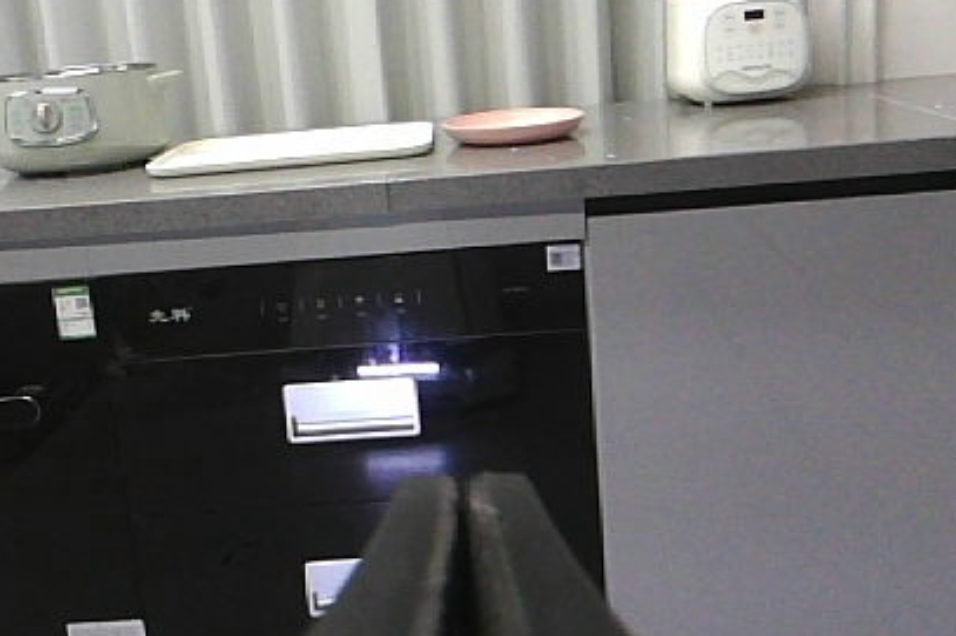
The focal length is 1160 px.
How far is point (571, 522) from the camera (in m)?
1.456
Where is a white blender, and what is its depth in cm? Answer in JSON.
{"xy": [734, 3], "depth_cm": 169.4}
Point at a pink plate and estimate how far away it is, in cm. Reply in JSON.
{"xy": [508, 125], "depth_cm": 151.0}
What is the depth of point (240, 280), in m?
1.386
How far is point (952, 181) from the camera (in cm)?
133.2
